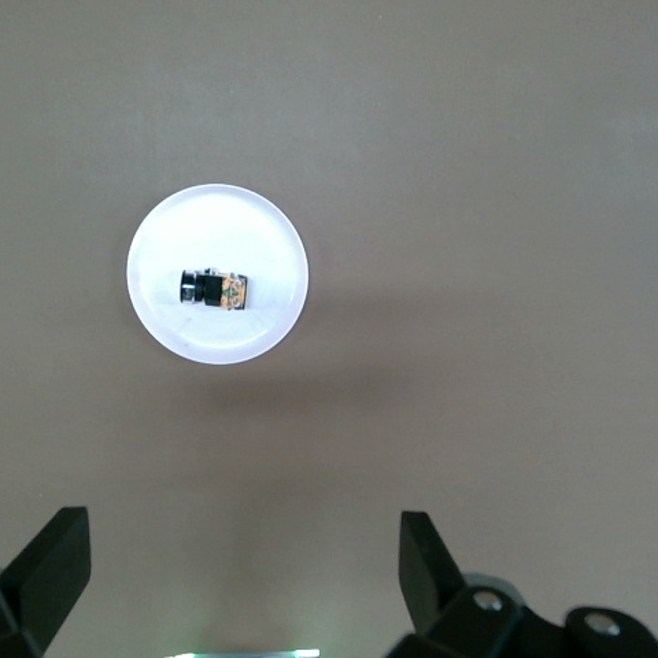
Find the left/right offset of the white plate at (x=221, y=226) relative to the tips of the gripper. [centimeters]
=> left: 5.0cm
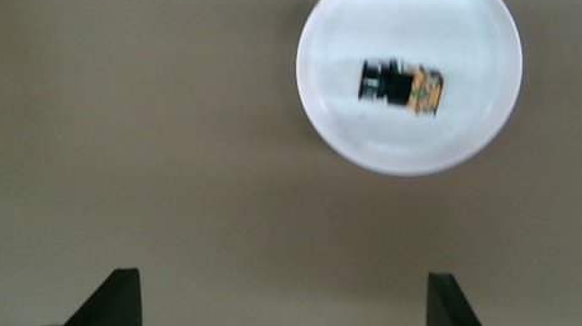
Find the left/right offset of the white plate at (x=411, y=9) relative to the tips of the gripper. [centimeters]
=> right: 8.8cm
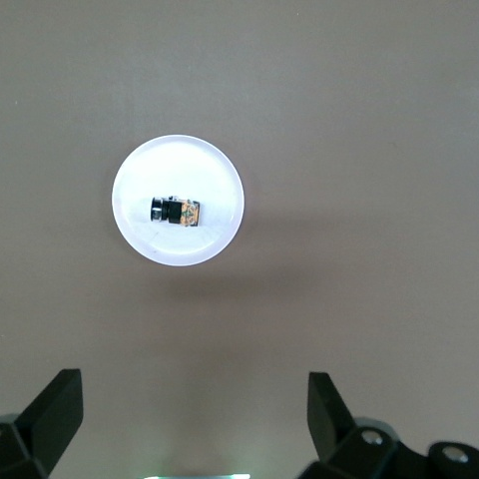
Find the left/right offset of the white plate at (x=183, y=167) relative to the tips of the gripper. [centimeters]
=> left: 4.3cm
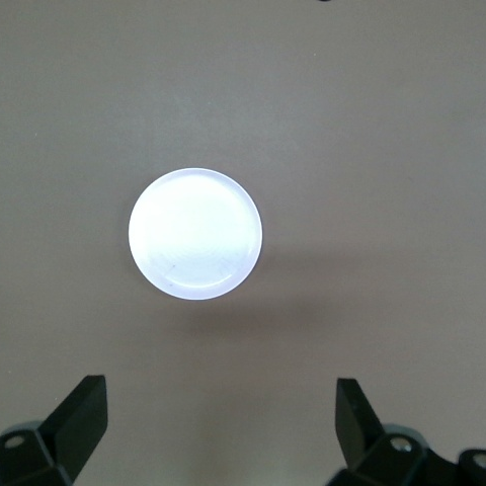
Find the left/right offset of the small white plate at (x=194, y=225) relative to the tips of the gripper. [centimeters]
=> left: 6.5cm
